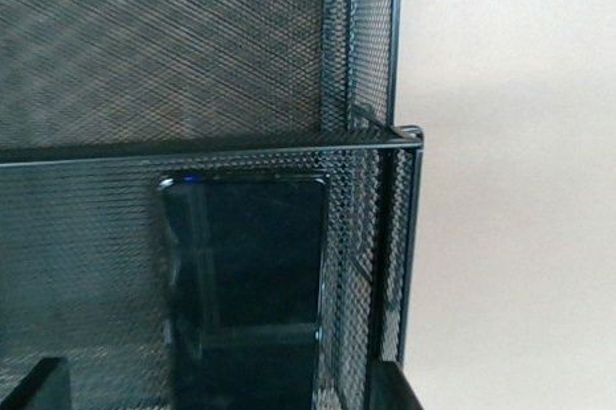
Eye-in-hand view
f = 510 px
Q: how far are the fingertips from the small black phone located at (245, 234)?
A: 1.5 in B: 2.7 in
B

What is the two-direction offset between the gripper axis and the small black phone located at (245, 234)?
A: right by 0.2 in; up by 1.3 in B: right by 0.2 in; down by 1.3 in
A

